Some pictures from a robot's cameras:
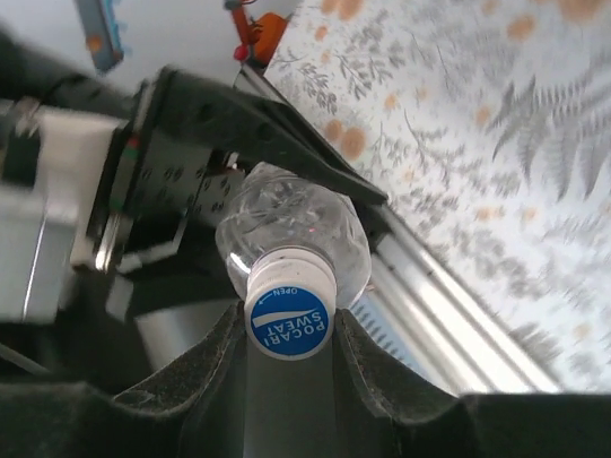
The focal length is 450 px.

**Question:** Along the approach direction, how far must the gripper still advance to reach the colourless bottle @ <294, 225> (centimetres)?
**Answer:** approx. 4.5 cm

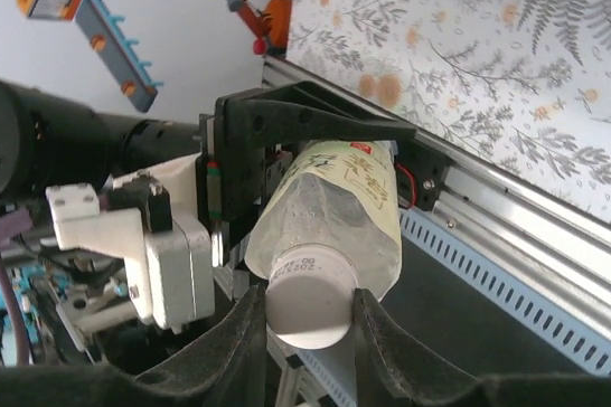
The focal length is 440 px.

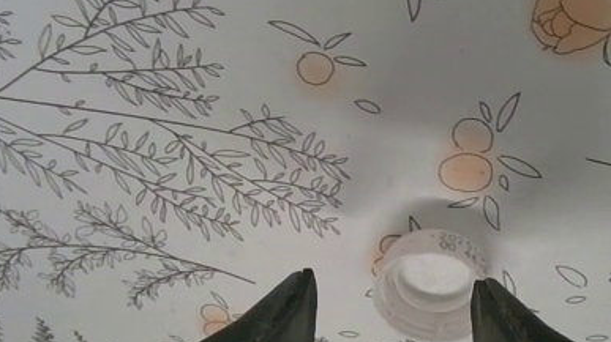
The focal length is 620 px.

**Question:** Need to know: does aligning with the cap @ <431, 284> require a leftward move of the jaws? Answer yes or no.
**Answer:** no

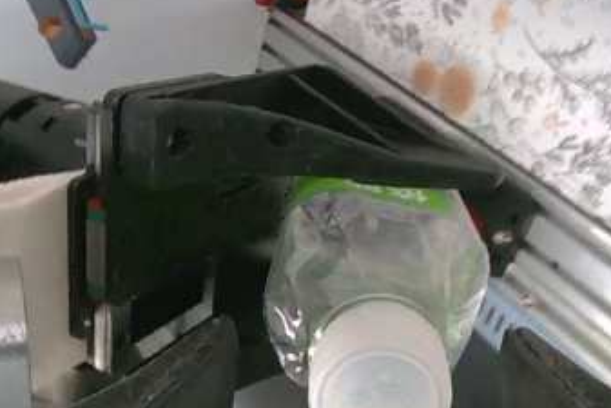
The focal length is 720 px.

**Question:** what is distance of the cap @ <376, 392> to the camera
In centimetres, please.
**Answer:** approx. 15.3 cm

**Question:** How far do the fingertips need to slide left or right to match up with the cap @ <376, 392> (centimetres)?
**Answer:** right by 0.2 cm

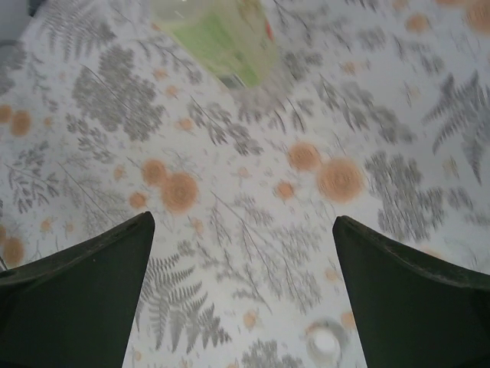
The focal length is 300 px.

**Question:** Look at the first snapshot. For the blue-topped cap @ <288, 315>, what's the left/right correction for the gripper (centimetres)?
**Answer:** left by 0.1 cm

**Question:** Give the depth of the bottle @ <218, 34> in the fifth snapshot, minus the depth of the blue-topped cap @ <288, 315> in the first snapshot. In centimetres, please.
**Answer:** 4.1 cm

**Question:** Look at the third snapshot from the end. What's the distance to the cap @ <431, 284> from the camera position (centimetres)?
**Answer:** approx. 16.7 cm

